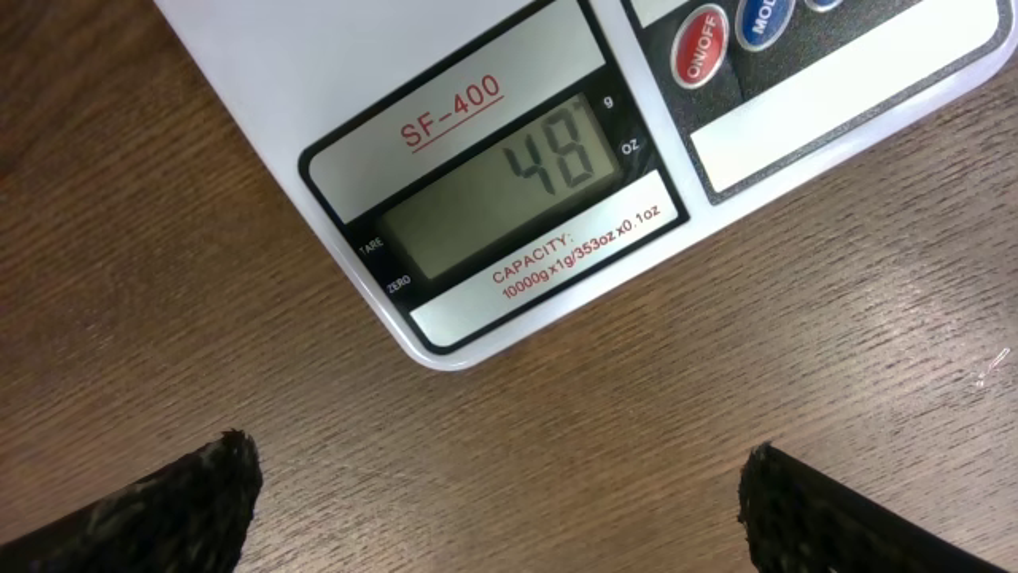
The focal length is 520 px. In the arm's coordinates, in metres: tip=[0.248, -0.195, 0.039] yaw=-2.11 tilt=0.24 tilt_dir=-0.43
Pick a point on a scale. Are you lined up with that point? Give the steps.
Scale: pixel (503, 174)
Where the gripper would land: (511, 372)
Offset right in the picture ~ -0.002 m
Offset up in the picture ~ 0.054 m
Picture right, in the arm's axes = (cos(yaw), sin(yaw)) = (cos(-2.11), sin(-2.11)) = (-0.513, -0.858)
Picture up, in the arm's axes = (-sin(yaw), cos(yaw)) = (0.858, -0.513)
Move = offset right * picture right + offset up * picture up = -0.002 * (-0.513, -0.858) + 0.054 * (0.858, -0.513) = (0.047, -0.026) m
New position = tip + move = (0.248, -0.195) + (0.047, -0.026) = (0.295, -0.221) m
Length of the move = sqrt(0.047**2 + (-0.026)**2) = 0.054 m
Lined up (within 0.02 m)? 0.054 >= 0.02, so no
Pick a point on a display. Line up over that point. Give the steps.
Display: pixel (549, 164)
Where the gripper would land: (511, 372)
Offset right in the picture ~ 0.008 m
Offset up in the picture ~ 0.056 m
Picture right, in the arm's axes = (cos(yaw), sin(yaw)) = (cos(-2.11), sin(-2.11)) = (-0.513, -0.858)
Picture up, in the arm's axes = (-sin(yaw), cos(yaw)) = (0.858, -0.513)
Move = offset right * picture right + offset up * picture up = 0.008 * (-0.513, -0.858) + 0.056 * (0.858, -0.513) = (0.044, -0.036) m
New position = tip + move = (0.248, -0.195) + (0.044, -0.036) = (0.292, -0.231) m
Length of the move = sqrt(0.044**2 + (-0.036)**2) = 0.057 m
Lined up to begin with (within 0.02 m)? 0.057 >= 0.02, so no
